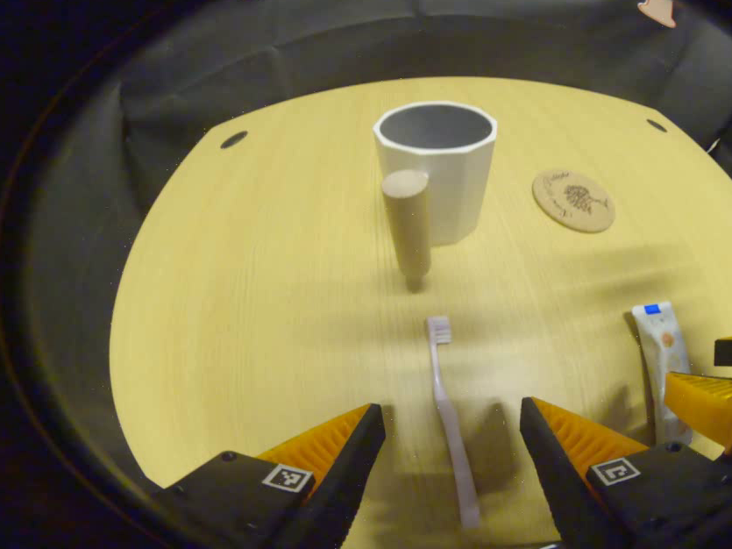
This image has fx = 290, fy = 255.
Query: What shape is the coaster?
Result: The coaster is round.
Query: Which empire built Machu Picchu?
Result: The Inca Empire built Machu Picchu.
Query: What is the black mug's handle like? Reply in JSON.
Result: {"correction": "The mug is white, not black", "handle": "a thick, light brown bar"}
Query: I want to know how far the round cork coaster seen at (x=572, y=201) is from the camera. Use a full sentence.
Result: The camera sees the round cork coaster seen at (x=572, y=201) at a depth of 218 millimeters.
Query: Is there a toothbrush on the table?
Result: Yes, there is.
Query: I want to know how far the white cup seen at (x=437, y=167) is from the camera. Use a full sentence.
Result: The white cup seen at (x=437, y=167) is at a depth of 155 millimeters.
